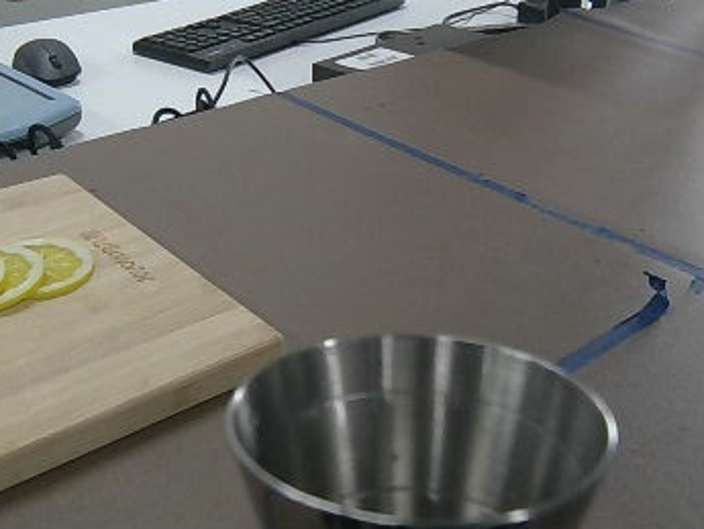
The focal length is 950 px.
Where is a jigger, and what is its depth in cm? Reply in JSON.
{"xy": [421, 470], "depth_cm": 14.4}
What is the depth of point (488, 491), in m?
0.140
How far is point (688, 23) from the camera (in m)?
1.047
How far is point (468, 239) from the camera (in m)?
0.575
